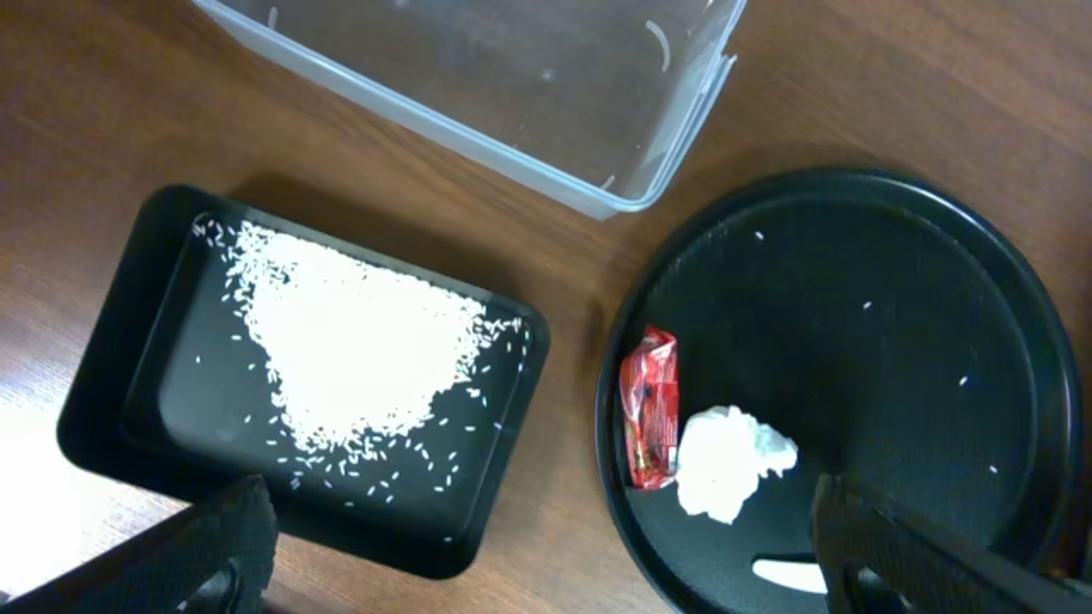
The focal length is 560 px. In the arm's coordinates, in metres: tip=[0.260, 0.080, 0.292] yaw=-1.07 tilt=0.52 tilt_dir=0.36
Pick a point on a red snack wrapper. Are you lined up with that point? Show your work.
Red snack wrapper: pixel (650, 365)
Where the gripper would land: (513, 378)
Offset right in the picture ~ 0.094 m
Offset up in the picture ~ 0.010 m
Picture right, in the arm's axes = (cos(yaw), sin(yaw)) = (cos(-1.07), sin(-1.07)) = (0.480, -0.877)
Picture up, in the arm's axes = (-sin(yaw), cos(yaw)) = (0.877, 0.480)
Move = offset right * picture right + offset up * picture up = 0.094 * (0.480, -0.877) + 0.010 * (0.877, 0.480) = (0.054, -0.078) m
Target = tip + move = (0.260, 0.080) + (0.054, -0.078) = (0.314, 0.002) m
Distance to move = sqrt(0.054**2 + (-0.078)**2) = 0.095 m
Lined up (within 0.02 m)? 0.095 >= 0.02, so no
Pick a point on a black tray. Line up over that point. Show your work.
Black tray: pixel (157, 432)
Where the gripper would land: (513, 378)
Offset right in the picture ~ -0.241 m
Offset up in the picture ~ -0.038 m
Picture right, in the arm's axes = (cos(yaw), sin(yaw)) = (cos(-1.07), sin(-1.07)) = (0.480, -0.877)
Picture up, in the arm's axes = (-sin(yaw), cos(yaw)) = (0.877, 0.480)
Move = offset right * picture right + offset up * picture up = -0.241 * (0.480, -0.877) + (-0.038) * (0.877, 0.480) = (-0.149, 0.193) m
Target = tip + move = (0.260, 0.080) + (-0.149, 0.193) = (0.111, 0.273) m
Distance to move = sqrt((-0.149)**2 + 0.193**2) = 0.244 m
Already lined up (within 0.02 m)? 0.244 >= 0.02, so no
